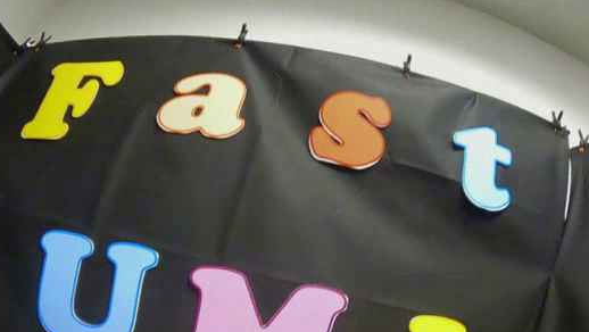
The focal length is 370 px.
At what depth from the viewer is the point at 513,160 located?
3.192ft

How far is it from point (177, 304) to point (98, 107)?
0.653 meters

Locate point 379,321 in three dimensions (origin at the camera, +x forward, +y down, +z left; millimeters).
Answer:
(759, 396, -195)

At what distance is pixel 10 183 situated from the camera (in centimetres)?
84.4

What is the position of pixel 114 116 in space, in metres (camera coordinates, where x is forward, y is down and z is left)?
(0.928, -0.185, 0.475)

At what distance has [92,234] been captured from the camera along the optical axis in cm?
80.0

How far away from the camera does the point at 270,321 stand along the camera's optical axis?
2.434 feet

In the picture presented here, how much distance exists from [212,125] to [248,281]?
449 mm

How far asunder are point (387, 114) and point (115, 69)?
781mm

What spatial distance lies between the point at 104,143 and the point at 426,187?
2.731ft

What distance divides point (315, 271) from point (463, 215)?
41.9 cm

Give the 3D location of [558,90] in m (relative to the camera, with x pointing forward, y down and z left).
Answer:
(1.796, -0.665, -1.509)

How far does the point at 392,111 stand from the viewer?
0.988 metres

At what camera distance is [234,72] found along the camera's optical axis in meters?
1.006

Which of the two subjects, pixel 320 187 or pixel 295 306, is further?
pixel 320 187

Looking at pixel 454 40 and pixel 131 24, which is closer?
pixel 131 24

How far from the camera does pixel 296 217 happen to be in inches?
33.19

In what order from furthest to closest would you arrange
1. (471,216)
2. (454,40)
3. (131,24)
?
(454,40), (131,24), (471,216)

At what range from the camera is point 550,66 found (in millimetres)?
1879

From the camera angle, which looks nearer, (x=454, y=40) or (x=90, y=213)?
(x=90, y=213)

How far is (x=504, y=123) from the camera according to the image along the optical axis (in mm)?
1029

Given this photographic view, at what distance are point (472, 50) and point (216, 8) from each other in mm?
1325

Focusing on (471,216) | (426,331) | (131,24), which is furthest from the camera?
(131,24)
